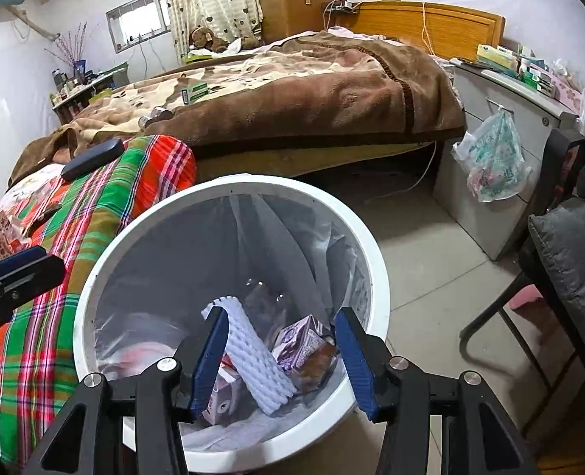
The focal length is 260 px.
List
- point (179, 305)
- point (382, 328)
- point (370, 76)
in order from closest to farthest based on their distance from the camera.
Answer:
point (382, 328) → point (179, 305) → point (370, 76)

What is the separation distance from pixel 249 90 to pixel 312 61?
1.956 feet

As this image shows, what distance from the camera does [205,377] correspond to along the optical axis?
74 mm

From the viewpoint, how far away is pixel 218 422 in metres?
0.184

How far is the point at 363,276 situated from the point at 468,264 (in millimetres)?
769

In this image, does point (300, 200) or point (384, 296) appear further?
point (300, 200)

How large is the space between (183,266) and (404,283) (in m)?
0.640

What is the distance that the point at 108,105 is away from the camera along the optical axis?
0.977 m

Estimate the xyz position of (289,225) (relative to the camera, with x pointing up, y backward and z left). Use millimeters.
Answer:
(11, -246, 2)

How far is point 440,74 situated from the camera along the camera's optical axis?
0.622 meters

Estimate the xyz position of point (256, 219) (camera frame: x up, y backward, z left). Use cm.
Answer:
(1.8, -25.5, 3.5)

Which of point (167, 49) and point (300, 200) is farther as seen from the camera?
point (167, 49)

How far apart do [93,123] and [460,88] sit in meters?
1.338

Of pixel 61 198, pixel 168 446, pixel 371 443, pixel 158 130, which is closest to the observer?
pixel 168 446

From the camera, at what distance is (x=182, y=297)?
24.9cm

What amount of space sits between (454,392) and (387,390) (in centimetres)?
2.3

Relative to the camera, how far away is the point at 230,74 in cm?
100.3

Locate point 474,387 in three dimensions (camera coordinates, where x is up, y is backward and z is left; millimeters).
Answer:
(-45, -56, -57)

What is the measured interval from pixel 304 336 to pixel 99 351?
7.07 inches

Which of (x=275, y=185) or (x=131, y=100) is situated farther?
(x=131, y=100)

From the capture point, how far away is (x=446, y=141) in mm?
750

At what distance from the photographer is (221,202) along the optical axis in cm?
24.7

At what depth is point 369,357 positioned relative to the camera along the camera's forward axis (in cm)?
7.8
